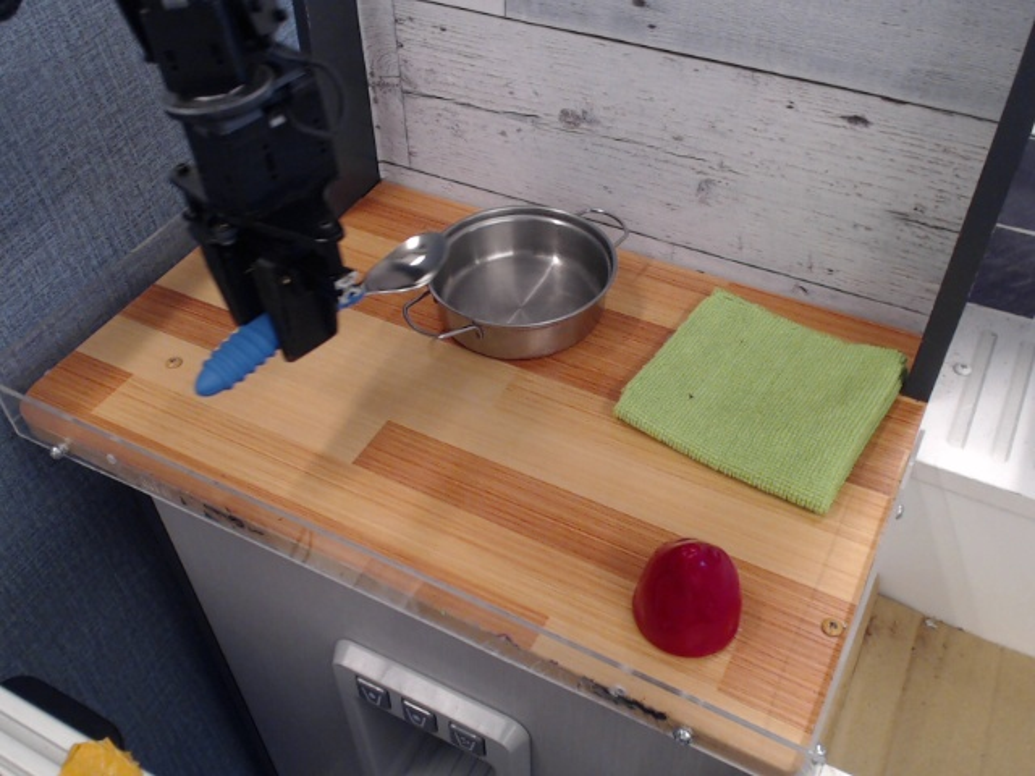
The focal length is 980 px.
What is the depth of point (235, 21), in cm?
33.6
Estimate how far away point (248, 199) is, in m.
0.362
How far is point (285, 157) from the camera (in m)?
0.368
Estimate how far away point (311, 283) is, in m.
0.373
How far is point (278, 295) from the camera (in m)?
0.375
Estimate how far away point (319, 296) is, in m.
0.399
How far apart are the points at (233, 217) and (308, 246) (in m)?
0.029
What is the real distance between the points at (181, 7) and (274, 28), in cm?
3.8
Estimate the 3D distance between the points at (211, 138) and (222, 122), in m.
0.011
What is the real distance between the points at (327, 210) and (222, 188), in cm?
4.1
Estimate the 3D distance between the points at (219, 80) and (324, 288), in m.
0.081
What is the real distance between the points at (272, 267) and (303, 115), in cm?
5.8
